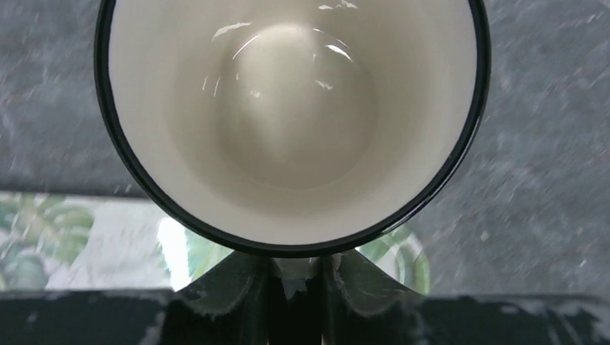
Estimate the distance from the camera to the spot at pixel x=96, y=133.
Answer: 23.9 centimeters
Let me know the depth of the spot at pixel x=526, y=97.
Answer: 26.3 centimeters
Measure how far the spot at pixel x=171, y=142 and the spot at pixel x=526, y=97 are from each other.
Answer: 25.2 centimeters
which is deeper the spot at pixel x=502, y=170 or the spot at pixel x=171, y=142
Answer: the spot at pixel x=502, y=170
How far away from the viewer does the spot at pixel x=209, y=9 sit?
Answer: 11.1 centimeters
